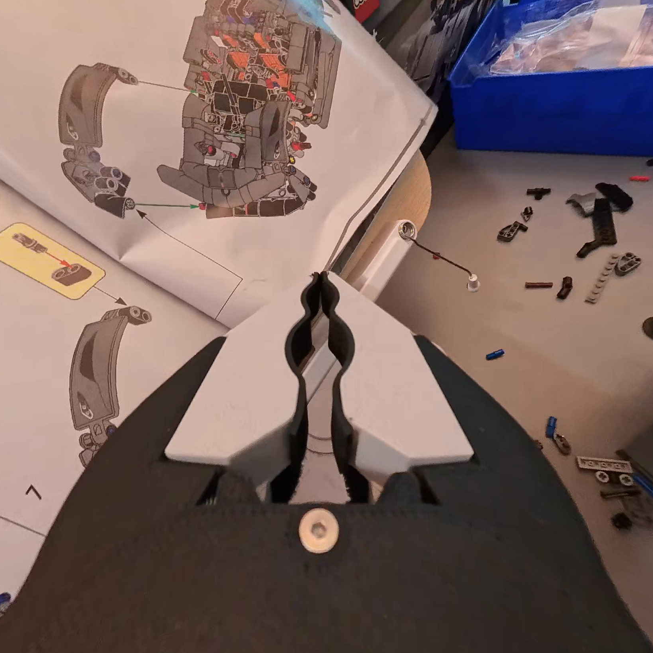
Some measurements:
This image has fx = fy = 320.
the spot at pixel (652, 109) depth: 32.2 centimeters
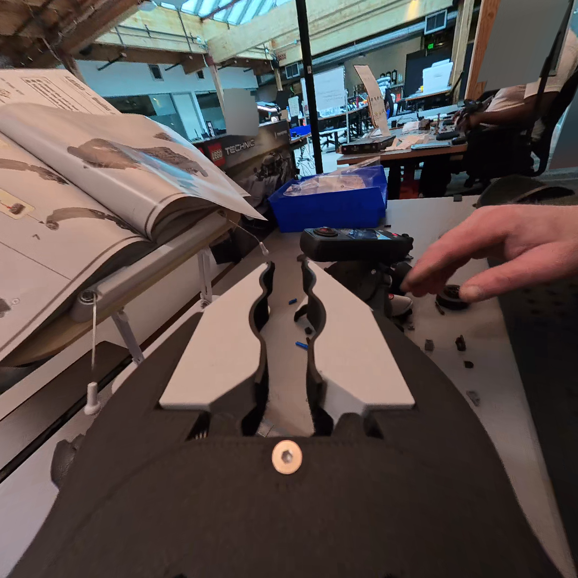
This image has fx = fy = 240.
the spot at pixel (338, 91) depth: 472.1 centimeters
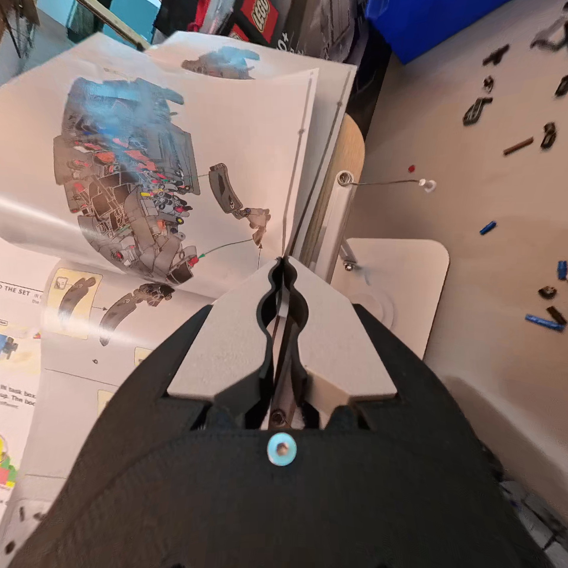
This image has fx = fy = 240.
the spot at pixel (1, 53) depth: 425.8 centimeters
